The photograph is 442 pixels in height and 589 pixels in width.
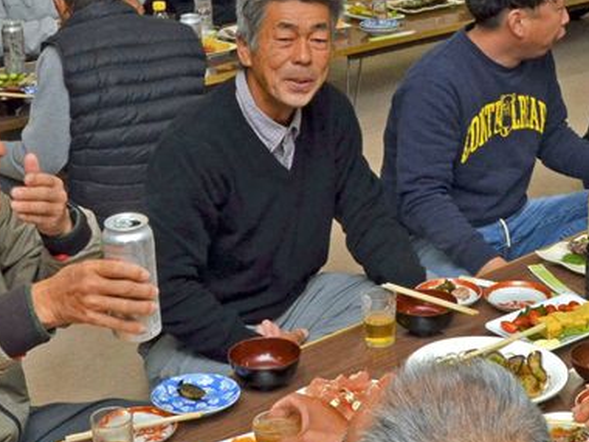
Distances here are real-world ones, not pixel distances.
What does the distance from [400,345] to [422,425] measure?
1374 millimetres

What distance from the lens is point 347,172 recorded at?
12.1 feet

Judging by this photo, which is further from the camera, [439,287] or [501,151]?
[501,151]

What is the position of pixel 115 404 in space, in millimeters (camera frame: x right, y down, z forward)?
(-410, 420, 3208)

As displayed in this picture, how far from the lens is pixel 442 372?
1.71 meters

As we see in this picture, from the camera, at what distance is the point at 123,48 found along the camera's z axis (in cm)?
434

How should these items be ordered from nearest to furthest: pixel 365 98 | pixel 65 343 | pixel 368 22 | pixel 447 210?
pixel 447 210 < pixel 65 343 < pixel 368 22 < pixel 365 98

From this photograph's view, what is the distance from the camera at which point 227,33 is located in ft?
19.4

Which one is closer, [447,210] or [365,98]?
[447,210]

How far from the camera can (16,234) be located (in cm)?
326

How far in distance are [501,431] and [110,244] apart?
40.6 inches

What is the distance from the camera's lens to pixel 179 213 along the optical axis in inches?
132

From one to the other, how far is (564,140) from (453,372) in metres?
2.72

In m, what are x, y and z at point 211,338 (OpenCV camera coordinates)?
(-0.20, 0.28, 3.33)

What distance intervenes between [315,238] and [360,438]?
1.97m

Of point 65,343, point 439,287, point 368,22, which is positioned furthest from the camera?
point 368,22

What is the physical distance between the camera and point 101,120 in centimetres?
437

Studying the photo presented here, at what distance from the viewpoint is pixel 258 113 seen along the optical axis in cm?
346

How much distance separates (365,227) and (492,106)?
0.64 m

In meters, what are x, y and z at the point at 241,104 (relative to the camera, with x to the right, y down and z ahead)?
(-0.13, -0.29, 3.47)

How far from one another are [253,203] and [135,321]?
106 centimetres

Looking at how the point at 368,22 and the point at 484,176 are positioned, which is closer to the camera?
the point at 484,176

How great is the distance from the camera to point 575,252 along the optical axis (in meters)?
3.40
